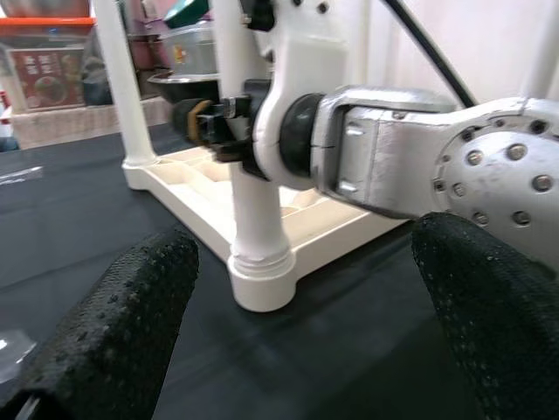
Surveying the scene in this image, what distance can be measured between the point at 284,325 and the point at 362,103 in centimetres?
17.1

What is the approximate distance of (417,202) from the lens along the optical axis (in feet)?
0.475

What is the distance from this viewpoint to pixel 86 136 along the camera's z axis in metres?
1.135

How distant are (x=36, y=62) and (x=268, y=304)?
115.9 cm

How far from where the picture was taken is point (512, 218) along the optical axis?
121 millimetres

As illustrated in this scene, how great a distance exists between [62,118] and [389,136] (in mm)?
1213

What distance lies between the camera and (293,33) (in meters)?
0.174

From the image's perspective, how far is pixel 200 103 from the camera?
23.2cm

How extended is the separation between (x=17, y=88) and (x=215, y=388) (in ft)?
3.949

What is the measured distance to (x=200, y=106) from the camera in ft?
0.749

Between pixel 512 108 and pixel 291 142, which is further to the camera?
pixel 291 142

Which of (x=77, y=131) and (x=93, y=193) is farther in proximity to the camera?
(x=77, y=131)

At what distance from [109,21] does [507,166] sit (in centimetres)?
47.7

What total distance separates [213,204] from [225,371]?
0.201 meters

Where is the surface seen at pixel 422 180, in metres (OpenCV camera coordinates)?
(0.056, -0.011, 0.142)

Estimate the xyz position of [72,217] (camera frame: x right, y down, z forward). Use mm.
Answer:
(-259, 12, 439)

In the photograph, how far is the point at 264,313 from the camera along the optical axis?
27.0cm

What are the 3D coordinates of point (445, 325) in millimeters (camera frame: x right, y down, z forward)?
(41, 29, 88)

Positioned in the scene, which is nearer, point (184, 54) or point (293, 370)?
point (293, 370)

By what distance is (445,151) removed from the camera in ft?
0.441

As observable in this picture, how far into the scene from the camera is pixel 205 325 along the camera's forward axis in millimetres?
263

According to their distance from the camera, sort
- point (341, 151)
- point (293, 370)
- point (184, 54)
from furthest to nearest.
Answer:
1. point (184, 54)
2. point (293, 370)
3. point (341, 151)

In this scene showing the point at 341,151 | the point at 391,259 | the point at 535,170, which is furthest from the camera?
the point at 391,259
